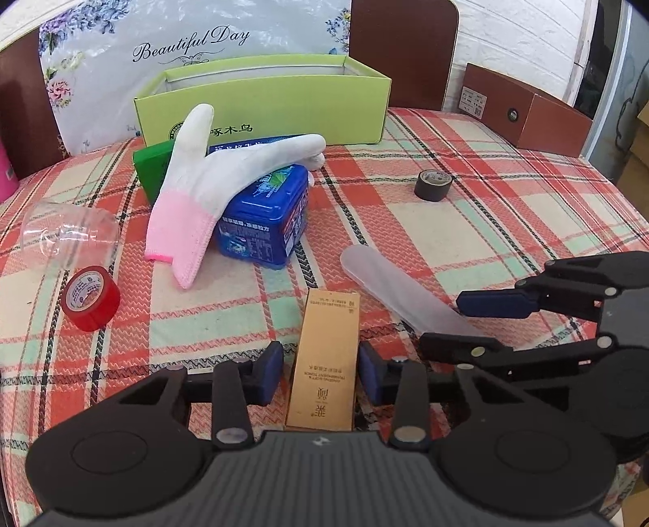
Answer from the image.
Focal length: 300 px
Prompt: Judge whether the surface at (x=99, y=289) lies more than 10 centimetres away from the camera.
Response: Yes

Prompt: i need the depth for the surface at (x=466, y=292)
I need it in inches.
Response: 7.1 inches

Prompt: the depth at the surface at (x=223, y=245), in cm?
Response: 20.6 centimetres

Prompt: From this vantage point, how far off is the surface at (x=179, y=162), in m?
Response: 0.205 metres

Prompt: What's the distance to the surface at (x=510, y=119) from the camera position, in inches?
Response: 15.6 inches

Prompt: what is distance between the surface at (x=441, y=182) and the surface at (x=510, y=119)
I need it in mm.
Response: 297 millimetres

